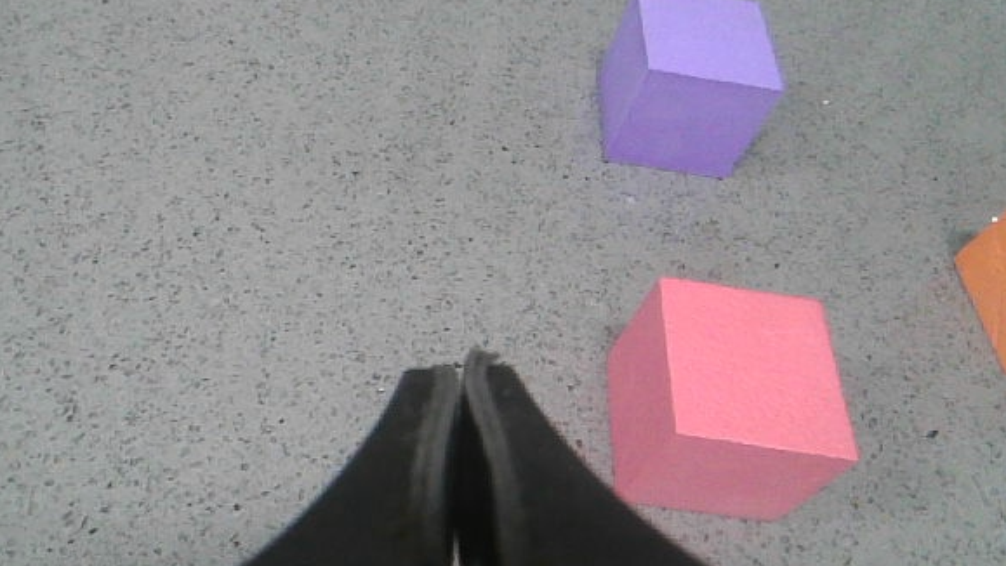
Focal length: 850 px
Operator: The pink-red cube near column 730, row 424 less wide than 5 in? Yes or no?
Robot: Yes.
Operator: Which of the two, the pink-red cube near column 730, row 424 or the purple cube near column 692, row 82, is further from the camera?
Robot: The purple cube.
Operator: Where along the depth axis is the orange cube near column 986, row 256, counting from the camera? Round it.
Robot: 15 in.
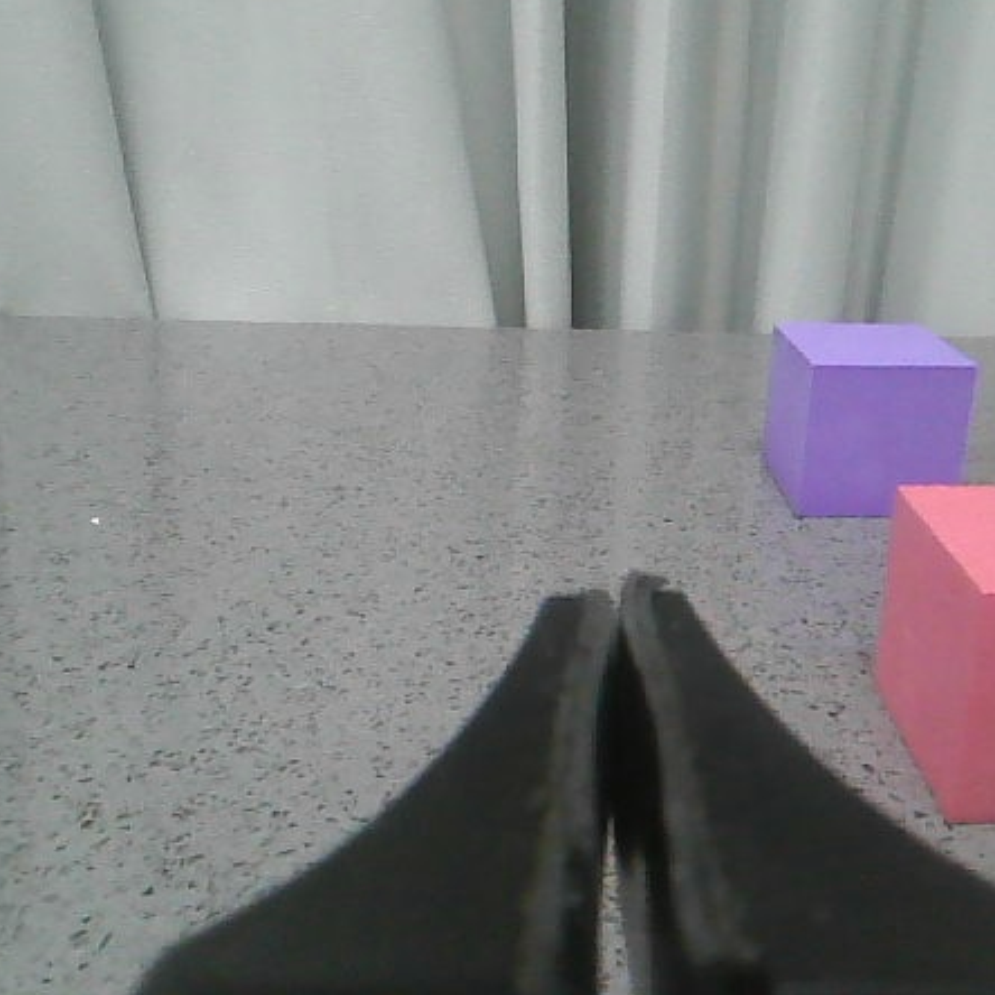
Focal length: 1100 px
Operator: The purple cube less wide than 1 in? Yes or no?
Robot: No.
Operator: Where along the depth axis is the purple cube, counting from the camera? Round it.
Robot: 16 in.
